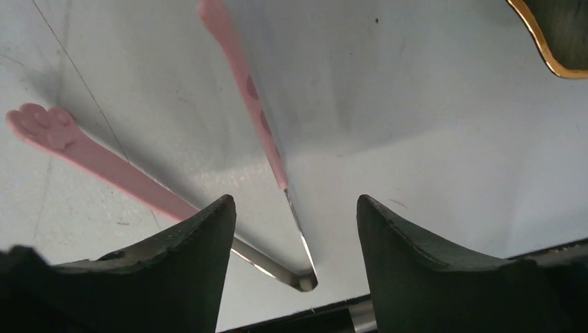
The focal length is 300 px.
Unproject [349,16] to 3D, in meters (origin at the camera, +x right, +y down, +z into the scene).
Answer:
(0.025, -0.071, 0.141)

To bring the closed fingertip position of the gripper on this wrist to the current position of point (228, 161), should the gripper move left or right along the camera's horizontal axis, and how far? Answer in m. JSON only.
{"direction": "left", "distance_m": 0.037}

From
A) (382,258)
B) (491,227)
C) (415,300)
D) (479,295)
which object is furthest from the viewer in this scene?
(491,227)

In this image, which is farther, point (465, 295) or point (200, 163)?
point (200, 163)

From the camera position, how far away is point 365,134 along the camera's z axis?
16.9 cm

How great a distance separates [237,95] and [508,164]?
17.6 centimetres

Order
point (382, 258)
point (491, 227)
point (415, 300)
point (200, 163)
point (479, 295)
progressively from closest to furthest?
point (479, 295), point (415, 300), point (382, 258), point (200, 163), point (491, 227)

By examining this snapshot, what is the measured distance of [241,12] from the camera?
13.4 centimetres

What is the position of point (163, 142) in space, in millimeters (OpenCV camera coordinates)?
(-69, -13, 156)

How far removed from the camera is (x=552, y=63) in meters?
0.122

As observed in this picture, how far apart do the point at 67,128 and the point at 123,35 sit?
51 millimetres

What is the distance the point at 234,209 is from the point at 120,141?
0.069 metres

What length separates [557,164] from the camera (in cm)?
19.7

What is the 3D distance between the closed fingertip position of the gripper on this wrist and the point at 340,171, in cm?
4.1

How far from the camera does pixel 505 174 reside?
7.68 inches

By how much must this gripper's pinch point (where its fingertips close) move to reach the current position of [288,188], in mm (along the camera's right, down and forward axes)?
(-4, -5, 28)

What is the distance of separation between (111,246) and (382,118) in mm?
178

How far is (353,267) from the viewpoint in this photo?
0.215 m

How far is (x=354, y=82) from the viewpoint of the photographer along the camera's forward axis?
0.155 m

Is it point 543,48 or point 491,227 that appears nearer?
point 543,48

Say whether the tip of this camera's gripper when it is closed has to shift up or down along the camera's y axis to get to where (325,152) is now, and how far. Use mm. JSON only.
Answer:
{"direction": "up", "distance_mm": 26}

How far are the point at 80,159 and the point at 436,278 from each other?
14.9cm

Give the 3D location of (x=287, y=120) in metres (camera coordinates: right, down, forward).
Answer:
(-0.005, -0.025, 0.159)

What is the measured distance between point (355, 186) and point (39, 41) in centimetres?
17.1

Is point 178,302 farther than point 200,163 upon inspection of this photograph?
No

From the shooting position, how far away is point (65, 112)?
14.0 cm

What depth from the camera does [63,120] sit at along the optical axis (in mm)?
137
